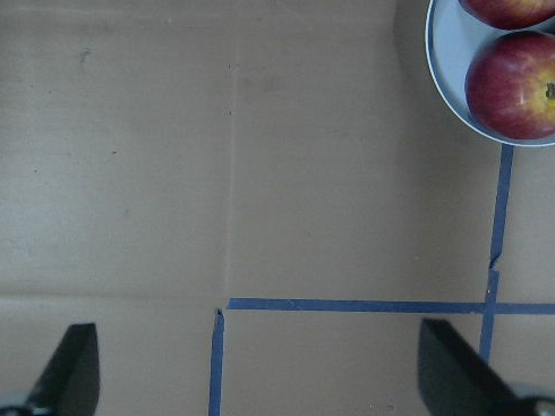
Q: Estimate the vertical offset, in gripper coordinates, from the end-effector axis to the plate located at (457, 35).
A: Shift 0.120 m up.
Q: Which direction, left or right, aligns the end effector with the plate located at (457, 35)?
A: Right.
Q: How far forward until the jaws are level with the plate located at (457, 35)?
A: Something like 0.270 m.
